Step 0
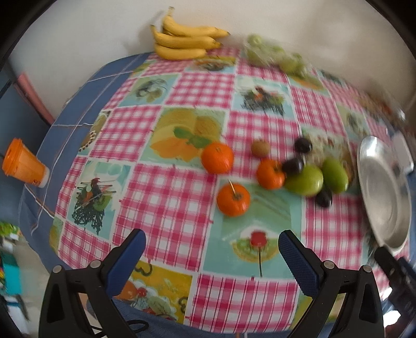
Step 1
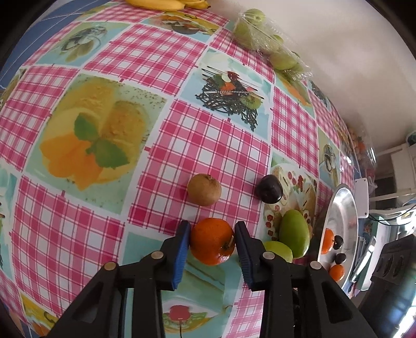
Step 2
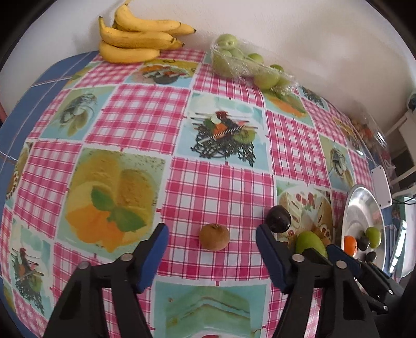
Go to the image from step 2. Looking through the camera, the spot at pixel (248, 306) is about 12.7 cm away.
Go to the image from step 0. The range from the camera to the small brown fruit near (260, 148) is 19.8 cm.
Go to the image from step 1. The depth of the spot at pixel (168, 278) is 6.5 cm.
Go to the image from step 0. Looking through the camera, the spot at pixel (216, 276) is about 15.9 cm away.
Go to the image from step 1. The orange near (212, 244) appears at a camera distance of 10.6 cm.
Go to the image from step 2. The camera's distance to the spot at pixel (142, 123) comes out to 18.1 cm.
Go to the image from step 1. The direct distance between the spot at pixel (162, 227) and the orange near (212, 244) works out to 4.3 cm.
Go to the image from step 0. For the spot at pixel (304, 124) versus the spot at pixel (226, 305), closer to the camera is the spot at pixel (226, 305).
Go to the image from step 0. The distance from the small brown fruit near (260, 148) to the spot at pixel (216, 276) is 16.6 cm.
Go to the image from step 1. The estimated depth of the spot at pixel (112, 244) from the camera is 10.1 cm.
